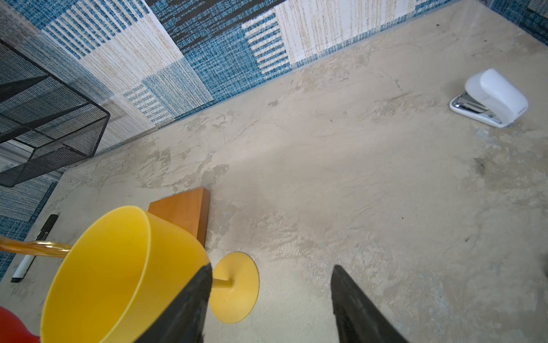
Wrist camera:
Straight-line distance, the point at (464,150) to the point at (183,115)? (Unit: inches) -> 22.7 inches
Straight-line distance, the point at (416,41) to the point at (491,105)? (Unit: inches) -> 7.2 inches
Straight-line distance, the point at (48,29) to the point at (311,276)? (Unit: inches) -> 24.3 inches
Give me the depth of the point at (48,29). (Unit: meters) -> 0.369 meters
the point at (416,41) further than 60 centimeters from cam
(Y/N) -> N
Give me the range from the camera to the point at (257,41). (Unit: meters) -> 0.409 meters
